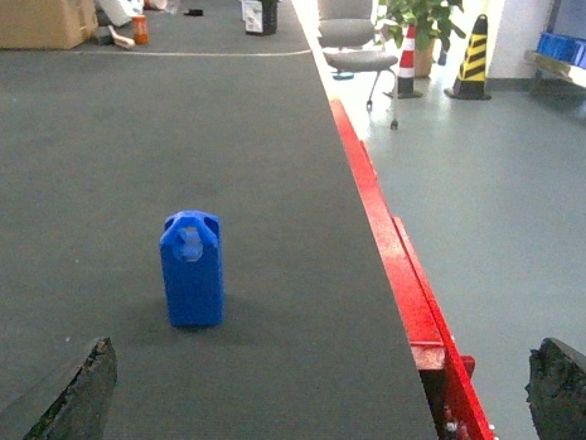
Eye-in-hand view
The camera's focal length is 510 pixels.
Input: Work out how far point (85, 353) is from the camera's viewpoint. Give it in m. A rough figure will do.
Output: 0.09m.
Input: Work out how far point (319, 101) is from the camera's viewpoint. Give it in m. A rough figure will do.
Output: 1.05m.
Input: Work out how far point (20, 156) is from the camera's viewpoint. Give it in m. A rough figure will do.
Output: 0.76m.
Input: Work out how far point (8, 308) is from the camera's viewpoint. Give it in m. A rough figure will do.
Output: 0.43m.
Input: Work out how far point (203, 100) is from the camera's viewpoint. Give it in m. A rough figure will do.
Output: 1.05m.
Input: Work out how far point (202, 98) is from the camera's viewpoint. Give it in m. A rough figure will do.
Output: 1.05m.
